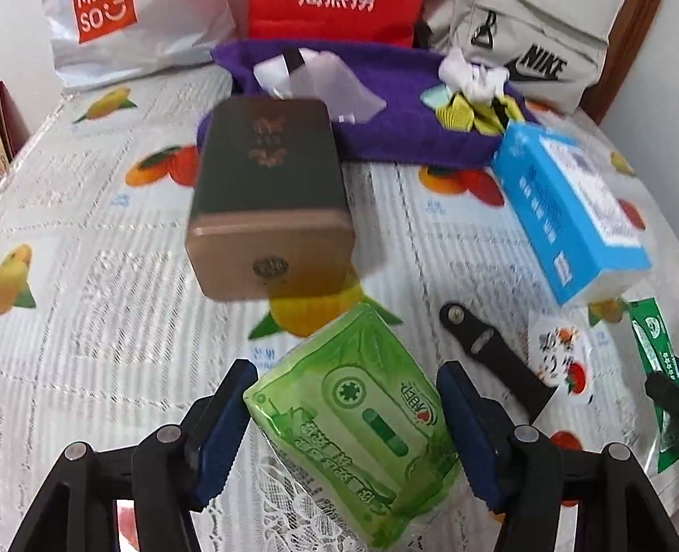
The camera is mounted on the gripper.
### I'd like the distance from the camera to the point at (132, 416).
Around 5.7 in.

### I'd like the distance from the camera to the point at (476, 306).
Around 8.3 in.

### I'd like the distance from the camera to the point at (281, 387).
Around 3.6 in.

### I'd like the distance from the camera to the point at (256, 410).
Around 3.5 in.

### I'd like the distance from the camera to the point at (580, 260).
Around 7.6 in.

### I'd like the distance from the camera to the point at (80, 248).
Around 7.6 in.

